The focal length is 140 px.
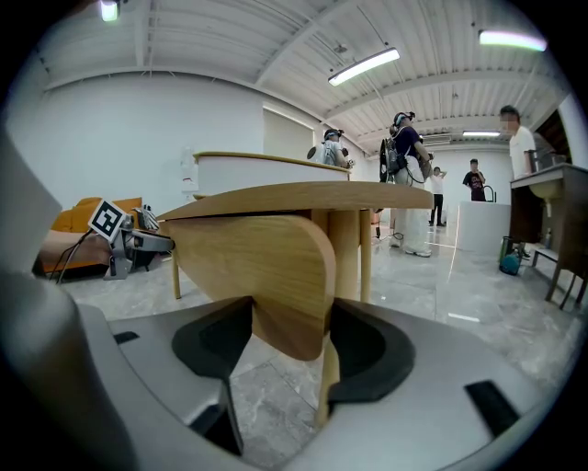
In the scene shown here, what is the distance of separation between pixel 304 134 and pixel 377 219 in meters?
3.132

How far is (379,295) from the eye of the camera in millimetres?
611

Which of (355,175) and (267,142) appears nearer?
(267,142)

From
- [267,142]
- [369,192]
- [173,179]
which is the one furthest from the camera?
[267,142]

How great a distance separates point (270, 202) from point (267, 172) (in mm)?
85

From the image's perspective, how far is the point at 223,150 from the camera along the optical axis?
5.713 feet

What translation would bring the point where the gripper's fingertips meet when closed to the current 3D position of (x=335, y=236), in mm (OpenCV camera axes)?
(52, -48, 31)

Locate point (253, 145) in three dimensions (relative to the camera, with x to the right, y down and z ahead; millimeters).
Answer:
(-636, -1428, 2030)

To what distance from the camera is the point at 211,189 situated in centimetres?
12.3

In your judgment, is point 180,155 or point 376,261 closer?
point 376,261

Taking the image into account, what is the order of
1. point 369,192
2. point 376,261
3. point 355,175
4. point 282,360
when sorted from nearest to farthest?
point 369,192 → point 282,360 → point 376,261 → point 355,175

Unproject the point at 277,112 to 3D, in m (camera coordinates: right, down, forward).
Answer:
(-0.290, -2.520, 2.381)

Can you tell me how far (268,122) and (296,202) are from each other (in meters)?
3.105

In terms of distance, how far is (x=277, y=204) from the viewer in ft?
0.254

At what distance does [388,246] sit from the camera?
150.0 cm

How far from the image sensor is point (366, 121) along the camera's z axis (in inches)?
118.03

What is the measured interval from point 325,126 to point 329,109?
508mm

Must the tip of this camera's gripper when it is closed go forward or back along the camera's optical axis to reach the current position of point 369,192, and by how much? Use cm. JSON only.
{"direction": "back", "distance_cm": 3.7}

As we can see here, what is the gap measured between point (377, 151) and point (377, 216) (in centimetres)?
312.5

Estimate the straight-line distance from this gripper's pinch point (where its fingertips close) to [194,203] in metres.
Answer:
0.121

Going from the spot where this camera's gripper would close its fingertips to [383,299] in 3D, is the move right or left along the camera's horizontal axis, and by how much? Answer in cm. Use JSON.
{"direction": "right", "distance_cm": 46.5}

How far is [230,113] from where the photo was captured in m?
1.689

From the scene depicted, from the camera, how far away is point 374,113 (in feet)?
8.440

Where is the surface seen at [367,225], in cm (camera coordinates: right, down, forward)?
(22.1, -1.9, 37.8)

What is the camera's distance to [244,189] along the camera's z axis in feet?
0.268

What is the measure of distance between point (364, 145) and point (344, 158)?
4.119 m
